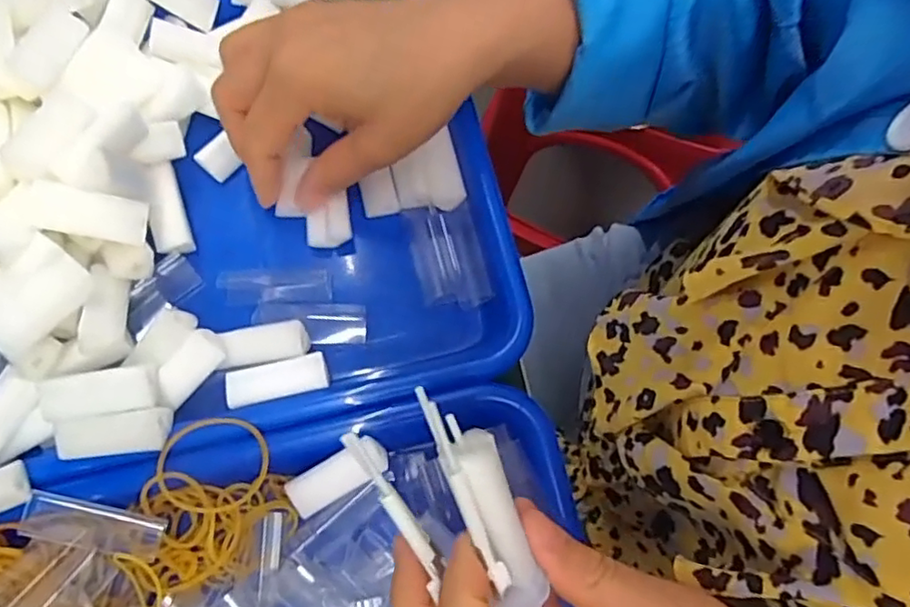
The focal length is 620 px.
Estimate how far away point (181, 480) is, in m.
0.27
